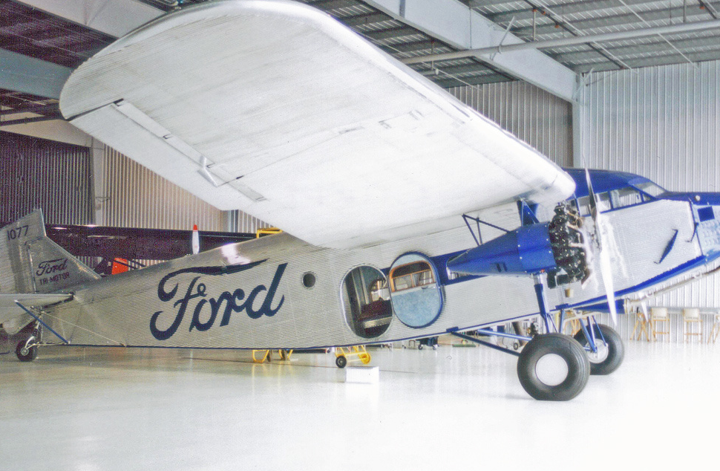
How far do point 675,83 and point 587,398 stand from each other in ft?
51.8

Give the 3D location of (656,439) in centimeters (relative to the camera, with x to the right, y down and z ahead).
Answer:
(247, 169, 573)

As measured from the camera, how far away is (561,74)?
21188 millimetres

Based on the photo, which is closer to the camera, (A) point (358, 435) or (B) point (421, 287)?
(A) point (358, 435)

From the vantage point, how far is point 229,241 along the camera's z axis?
18.7 m

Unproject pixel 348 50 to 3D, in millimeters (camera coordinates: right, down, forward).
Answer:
(-72, -1150, 4254)

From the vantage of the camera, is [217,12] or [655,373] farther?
[655,373]

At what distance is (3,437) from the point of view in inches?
224

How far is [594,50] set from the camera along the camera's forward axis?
20024 millimetres

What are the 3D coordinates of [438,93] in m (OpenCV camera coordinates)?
(0.59, -1.06, 5.13)

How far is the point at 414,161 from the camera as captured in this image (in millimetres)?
6180

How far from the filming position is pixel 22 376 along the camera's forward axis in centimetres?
1015

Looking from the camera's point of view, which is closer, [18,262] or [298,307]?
[298,307]

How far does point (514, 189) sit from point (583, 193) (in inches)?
56.8

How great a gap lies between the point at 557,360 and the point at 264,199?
12.1ft

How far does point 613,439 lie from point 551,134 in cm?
1794

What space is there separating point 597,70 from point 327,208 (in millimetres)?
16975

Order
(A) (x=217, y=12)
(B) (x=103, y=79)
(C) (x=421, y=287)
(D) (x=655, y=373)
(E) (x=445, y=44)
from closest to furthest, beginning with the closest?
(A) (x=217, y=12) → (B) (x=103, y=79) → (C) (x=421, y=287) → (D) (x=655, y=373) → (E) (x=445, y=44)

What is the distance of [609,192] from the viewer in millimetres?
8176

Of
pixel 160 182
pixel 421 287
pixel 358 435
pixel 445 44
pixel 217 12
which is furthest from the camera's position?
pixel 160 182

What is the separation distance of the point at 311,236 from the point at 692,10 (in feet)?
43.7

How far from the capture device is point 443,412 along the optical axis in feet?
23.1

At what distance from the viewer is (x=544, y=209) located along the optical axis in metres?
8.27
